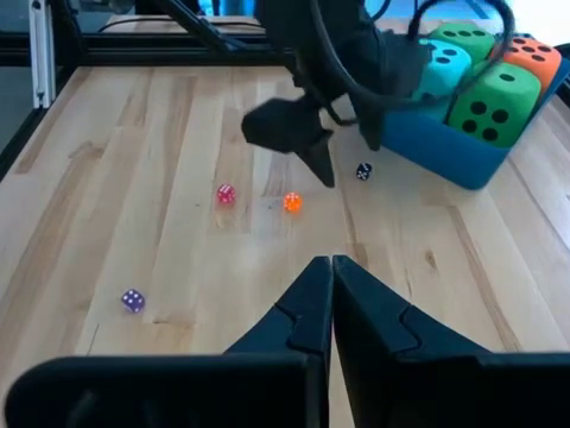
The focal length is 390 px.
How far does point (206, 57) sit from point (88, 174), in centimetres? Digits only. Answer: 27.0
Q: distance between point (207, 183) and point (455, 304), in centimetres? Digits only. Answer: 27.8
What's the additional depth of point (178, 35) compared with point (455, 304), in centimetres? Digits only. Answer: 29.6
depth of point (487, 150) relative to point (517, 312), how much more
Report lengths in centimetres. Digits only. Answer: 5.8
Give me the depth of point (88, 174). Report lengths in centimetres. Digits only. Answer: 43.9
Which is farther out, point (206, 57) or point (207, 183)? Answer: point (206, 57)
In three-dimensional space, how far apart are point (178, 35) and point (487, 150), in centimetres? Digits only. Answer: 50.1
